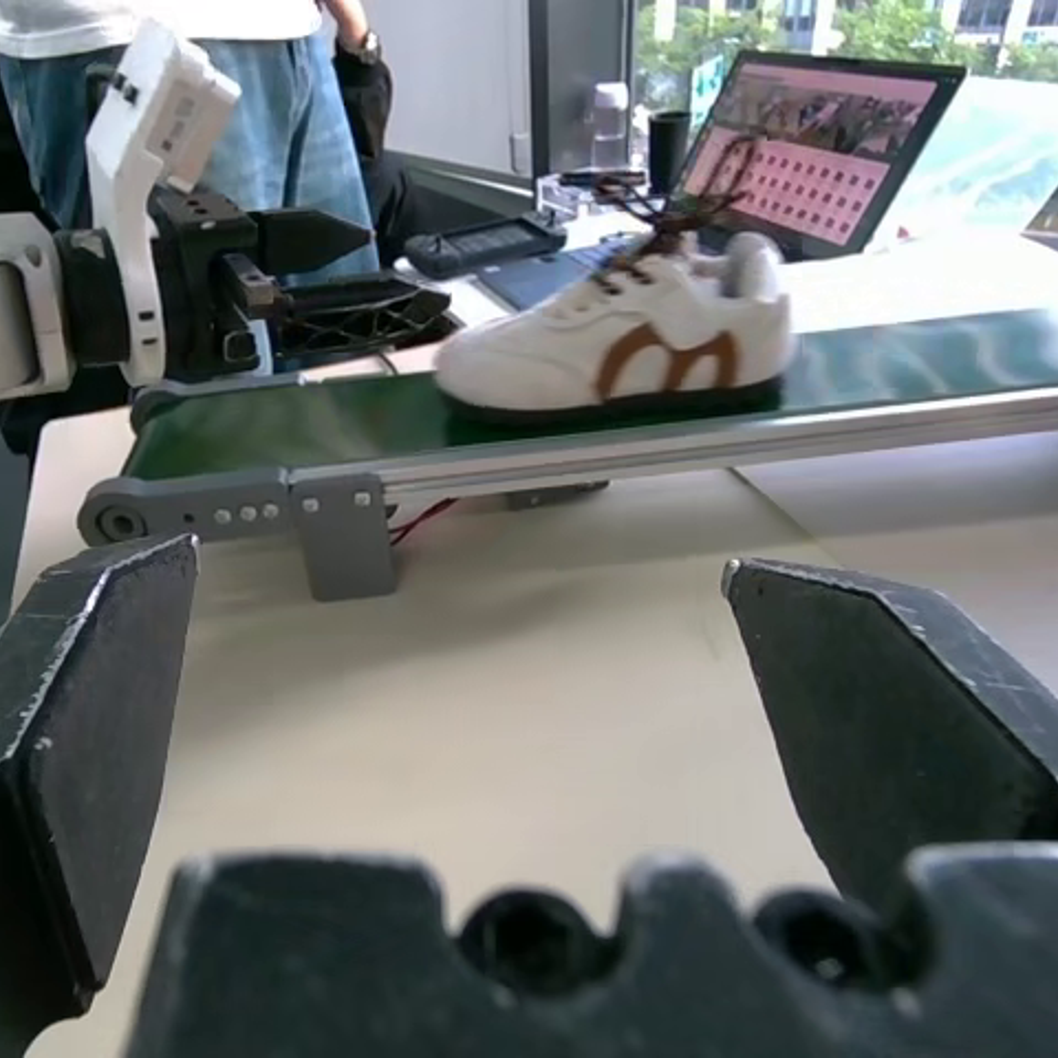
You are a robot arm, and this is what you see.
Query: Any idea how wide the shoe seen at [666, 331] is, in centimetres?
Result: 6 centimetres.
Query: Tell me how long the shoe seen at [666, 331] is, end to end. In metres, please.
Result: 0.15 metres.
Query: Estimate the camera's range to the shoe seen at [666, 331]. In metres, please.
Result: 0.36 metres.
